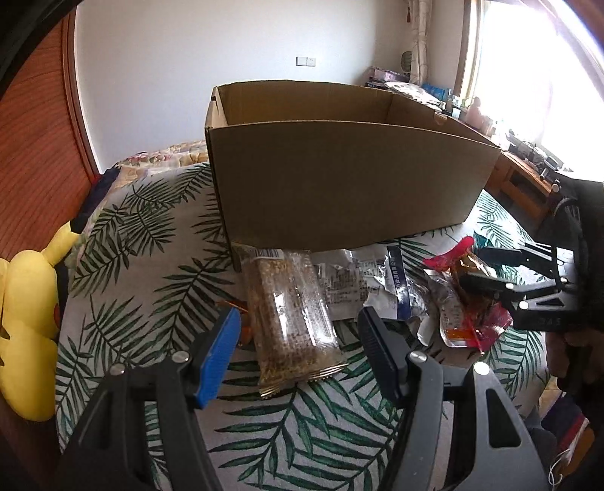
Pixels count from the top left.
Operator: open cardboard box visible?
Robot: yes
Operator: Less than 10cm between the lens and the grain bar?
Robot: no
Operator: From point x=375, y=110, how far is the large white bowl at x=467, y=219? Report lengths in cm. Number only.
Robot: not found
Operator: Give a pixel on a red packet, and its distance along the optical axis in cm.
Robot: x=476, y=302, 15.1cm
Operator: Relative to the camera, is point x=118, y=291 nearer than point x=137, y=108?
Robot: yes
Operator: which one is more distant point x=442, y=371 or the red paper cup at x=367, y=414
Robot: no red paper cup in this image
